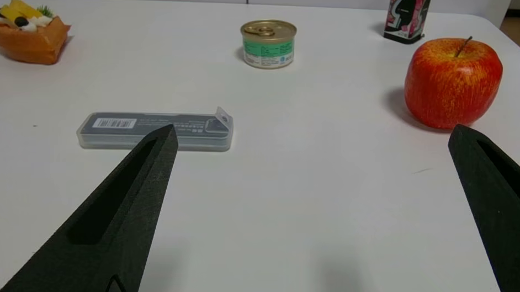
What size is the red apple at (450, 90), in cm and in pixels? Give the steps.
Real size ≈ 7.8 cm
Edges: (441, 128), (463, 38)
Size in the image = √((463 − 441)² + (128 − 38)²) = 93 px
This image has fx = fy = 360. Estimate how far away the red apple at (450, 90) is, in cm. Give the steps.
Distance = focal length × real size ÷ size in the image = 360 × 7.8 ÷ 93 = 30.2 cm
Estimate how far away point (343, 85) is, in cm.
39.1
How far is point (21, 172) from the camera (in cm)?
28.0
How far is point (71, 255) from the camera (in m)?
0.07
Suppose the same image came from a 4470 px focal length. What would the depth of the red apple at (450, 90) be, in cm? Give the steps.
Distance = focal length × real size ÷ size in the image = 4470 × 7.8 ÷ 93 = 374.9 cm
